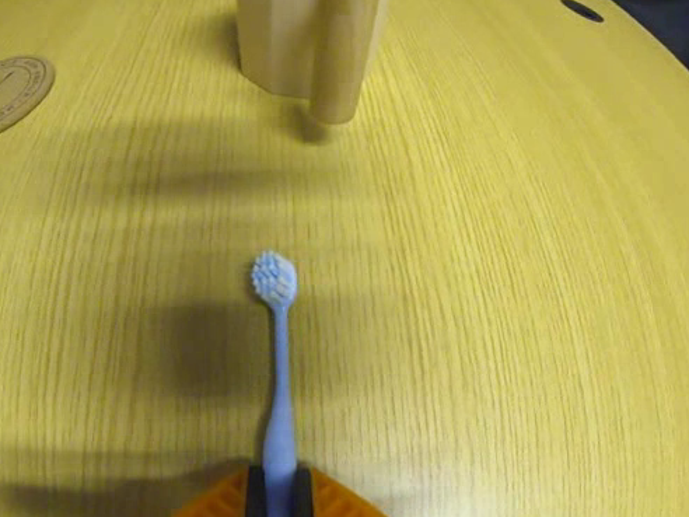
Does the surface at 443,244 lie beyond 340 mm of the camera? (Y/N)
N
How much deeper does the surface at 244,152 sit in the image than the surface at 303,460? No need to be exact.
60 mm
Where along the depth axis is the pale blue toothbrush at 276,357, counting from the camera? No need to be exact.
153 mm
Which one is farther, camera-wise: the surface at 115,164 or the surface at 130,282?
the surface at 115,164
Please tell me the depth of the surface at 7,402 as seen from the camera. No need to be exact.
126 mm
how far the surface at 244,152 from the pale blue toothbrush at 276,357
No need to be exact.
108 mm
